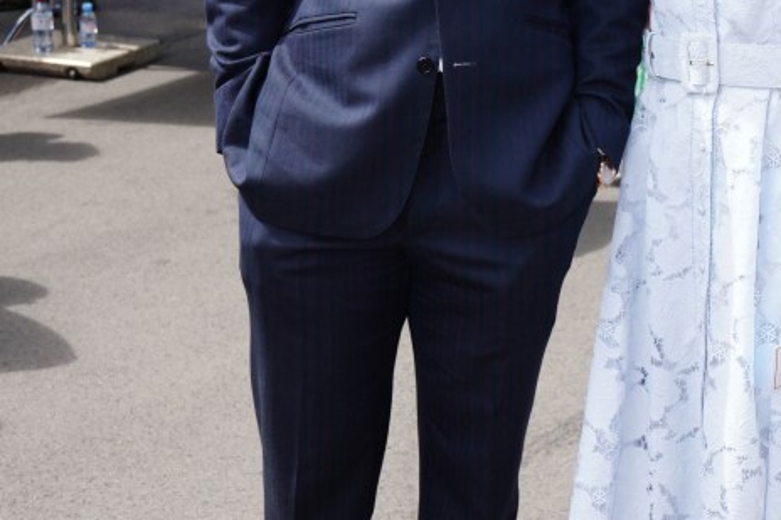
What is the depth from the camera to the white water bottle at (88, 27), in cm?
852.3
